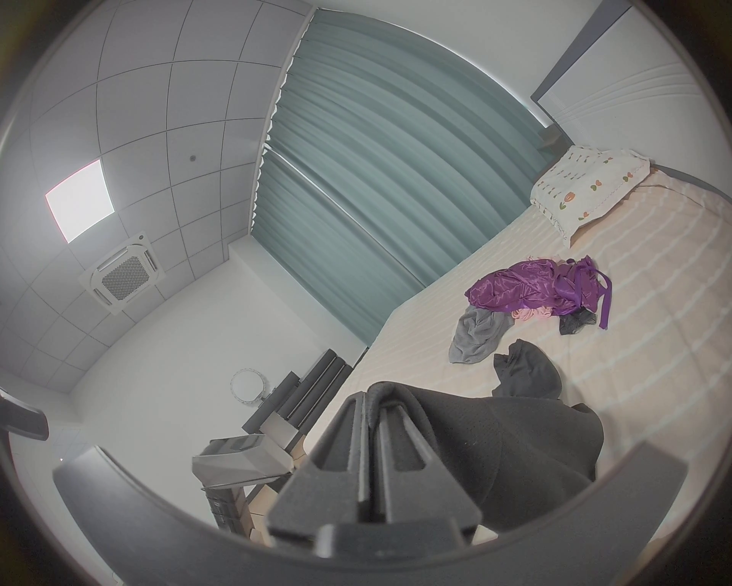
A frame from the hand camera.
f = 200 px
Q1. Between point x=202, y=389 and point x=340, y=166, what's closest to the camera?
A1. Point x=340, y=166

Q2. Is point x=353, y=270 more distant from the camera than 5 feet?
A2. Yes

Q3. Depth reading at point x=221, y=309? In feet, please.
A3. 8.9 feet

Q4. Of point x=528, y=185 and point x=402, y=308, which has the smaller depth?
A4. Point x=528, y=185

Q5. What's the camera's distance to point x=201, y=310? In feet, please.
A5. 8.3 feet

